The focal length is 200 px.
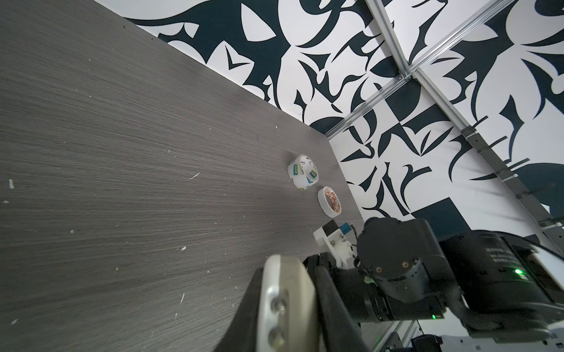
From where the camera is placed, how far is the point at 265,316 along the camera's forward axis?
2.48 inches

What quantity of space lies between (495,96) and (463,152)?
19.0 centimetres

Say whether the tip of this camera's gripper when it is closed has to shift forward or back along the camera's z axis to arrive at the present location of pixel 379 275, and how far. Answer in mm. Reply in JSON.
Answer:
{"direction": "forward", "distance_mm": 77}

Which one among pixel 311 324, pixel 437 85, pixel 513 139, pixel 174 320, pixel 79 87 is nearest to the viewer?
pixel 311 324

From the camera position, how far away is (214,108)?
47.5 centimetres

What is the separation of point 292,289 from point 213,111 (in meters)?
0.47

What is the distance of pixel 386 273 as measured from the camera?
169mm

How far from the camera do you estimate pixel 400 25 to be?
2.128 feet

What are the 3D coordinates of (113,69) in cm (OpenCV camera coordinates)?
(-29.8, -15.6, 33.3)

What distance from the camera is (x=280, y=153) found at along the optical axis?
23.18 inches

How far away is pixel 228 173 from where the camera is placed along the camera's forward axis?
0.41m

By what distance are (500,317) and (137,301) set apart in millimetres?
354

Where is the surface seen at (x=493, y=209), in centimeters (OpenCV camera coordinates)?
(63.2, 11.9, 60.9)

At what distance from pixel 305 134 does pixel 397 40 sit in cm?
42.6

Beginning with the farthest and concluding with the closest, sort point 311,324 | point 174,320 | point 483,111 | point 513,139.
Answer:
point 483,111, point 513,139, point 174,320, point 311,324

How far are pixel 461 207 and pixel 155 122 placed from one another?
35.08 inches

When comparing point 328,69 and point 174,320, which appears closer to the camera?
point 174,320

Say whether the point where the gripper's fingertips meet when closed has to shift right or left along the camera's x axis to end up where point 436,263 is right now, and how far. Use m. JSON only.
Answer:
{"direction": "right", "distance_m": 0.121}

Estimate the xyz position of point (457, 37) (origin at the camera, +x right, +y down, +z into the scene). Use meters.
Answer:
(0.622, -0.454, 0.727)

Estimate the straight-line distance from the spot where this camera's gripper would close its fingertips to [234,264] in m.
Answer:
0.26

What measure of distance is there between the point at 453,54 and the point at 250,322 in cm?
103.2

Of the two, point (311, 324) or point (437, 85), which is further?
point (437, 85)

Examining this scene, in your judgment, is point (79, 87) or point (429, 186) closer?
point (79, 87)

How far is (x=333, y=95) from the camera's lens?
0.83 m

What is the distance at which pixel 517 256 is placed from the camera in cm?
19.1

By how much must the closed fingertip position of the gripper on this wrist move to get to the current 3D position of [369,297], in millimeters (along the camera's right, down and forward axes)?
(94, 89, 133)

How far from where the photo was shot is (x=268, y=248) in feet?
1.27
